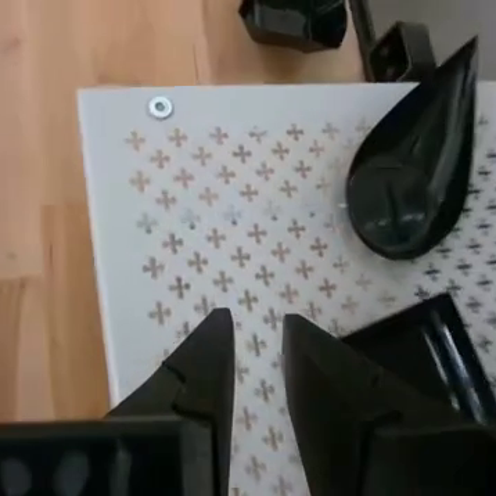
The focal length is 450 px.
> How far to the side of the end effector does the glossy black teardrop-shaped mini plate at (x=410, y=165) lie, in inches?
2.4 in to the right
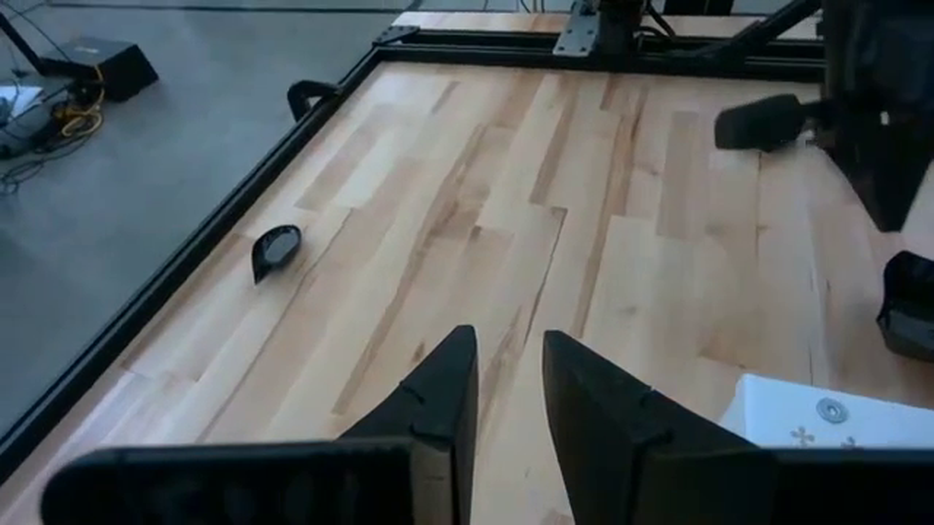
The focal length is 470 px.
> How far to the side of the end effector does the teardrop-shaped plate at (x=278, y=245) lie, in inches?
8.4 in to the left
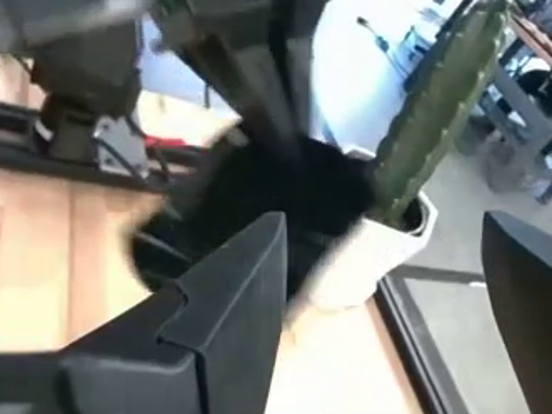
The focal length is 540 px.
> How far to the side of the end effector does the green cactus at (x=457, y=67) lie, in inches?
3.7 in to the right
